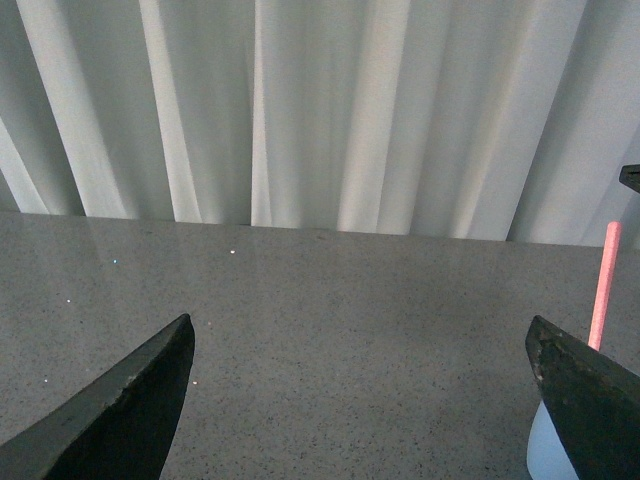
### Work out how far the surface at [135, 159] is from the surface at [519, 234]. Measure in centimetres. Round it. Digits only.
66

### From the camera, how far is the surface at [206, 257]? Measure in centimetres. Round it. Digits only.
61

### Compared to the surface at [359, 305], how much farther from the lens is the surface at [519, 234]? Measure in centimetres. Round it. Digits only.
16

